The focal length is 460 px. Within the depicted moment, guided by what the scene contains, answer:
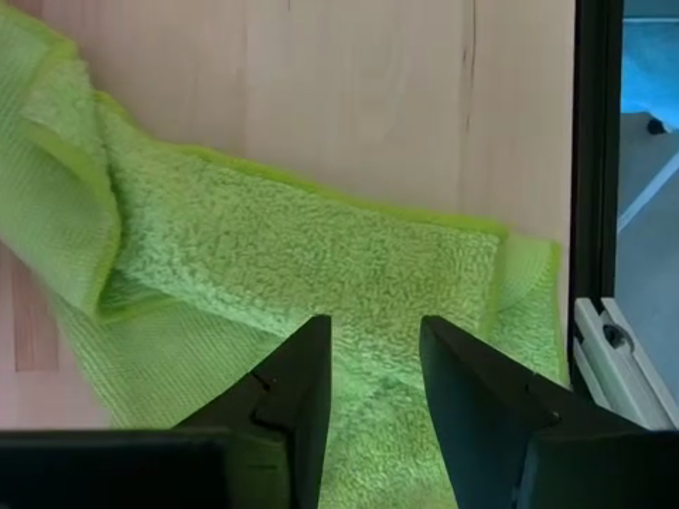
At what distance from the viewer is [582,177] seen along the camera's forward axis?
0.625 feet

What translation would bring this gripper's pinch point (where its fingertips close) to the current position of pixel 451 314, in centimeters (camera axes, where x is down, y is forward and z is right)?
(0.1, 5.5, 3.0)

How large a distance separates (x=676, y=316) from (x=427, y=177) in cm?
113.7

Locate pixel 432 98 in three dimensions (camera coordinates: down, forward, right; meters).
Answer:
(-0.062, 0.183, 0.037)

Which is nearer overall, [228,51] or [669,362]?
[228,51]

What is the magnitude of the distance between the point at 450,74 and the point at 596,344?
12.5 centimetres

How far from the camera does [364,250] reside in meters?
0.164

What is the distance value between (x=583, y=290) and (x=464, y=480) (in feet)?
0.461

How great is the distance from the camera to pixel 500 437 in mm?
66

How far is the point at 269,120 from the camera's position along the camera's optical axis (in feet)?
0.575

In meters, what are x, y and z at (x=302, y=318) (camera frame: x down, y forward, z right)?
(0.022, 0.156, -0.013)

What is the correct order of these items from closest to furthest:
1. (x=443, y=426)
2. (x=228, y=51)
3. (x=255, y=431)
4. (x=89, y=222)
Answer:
(x=255, y=431)
(x=443, y=426)
(x=89, y=222)
(x=228, y=51)

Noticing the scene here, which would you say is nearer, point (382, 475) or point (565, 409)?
point (565, 409)

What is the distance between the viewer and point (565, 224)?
0.628 feet

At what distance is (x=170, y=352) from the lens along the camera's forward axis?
0.163 meters

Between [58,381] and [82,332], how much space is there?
0.092 feet

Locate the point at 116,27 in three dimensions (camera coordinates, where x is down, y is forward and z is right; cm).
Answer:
(-8.3, 16.7, -8.1)

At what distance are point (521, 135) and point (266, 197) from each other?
0.107 metres

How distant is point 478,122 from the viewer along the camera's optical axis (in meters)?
0.185

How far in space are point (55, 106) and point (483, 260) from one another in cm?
15.5

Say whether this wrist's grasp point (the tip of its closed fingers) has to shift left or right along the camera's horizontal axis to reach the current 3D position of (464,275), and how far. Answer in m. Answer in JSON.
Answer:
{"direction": "right", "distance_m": 0.035}

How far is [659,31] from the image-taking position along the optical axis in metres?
0.478

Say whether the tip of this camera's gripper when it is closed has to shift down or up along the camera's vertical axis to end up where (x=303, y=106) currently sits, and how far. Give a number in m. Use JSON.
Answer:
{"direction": "up", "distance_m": 0.077}

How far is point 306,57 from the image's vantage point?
176 mm

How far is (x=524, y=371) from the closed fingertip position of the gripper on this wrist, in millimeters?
39

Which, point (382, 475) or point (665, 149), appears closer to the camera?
point (382, 475)

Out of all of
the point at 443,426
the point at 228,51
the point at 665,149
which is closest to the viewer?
the point at 443,426
